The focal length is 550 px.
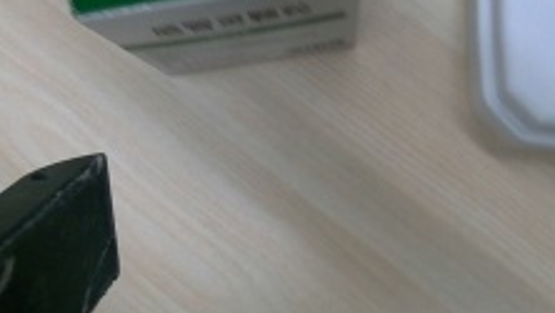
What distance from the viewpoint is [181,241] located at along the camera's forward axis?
213 millimetres

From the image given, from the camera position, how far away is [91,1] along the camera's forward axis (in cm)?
14.2

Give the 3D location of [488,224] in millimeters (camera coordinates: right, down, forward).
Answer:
(80, 25, 199)

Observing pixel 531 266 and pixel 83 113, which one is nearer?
pixel 531 266

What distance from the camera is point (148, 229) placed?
21.5 cm

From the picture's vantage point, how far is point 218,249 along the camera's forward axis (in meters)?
0.211

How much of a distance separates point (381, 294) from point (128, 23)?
129mm

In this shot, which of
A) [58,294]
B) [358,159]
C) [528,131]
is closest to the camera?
[58,294]

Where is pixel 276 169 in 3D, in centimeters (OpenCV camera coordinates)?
(0.0, 0.5, 21.0)

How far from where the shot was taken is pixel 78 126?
22.0cm

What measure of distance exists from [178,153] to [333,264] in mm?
73

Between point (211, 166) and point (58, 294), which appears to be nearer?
point (58, 294)

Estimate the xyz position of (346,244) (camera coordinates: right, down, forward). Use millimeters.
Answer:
(26, 33, 205)

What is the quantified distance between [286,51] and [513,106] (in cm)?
8.3

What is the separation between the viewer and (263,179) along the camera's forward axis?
0.210m

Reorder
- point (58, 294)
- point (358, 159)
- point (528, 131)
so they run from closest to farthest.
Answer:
point (58, 294) < point (528, 131) < point (358, 159)

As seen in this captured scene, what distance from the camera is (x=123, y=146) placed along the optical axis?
21.7 cm

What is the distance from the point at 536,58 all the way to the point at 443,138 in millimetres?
45

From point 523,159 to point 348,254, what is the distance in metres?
0.075

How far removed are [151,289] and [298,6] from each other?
0.404 feet

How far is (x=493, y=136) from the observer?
7.86 inches

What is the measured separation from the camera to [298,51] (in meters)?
0.204

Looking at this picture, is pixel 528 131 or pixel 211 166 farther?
pixel 211 166
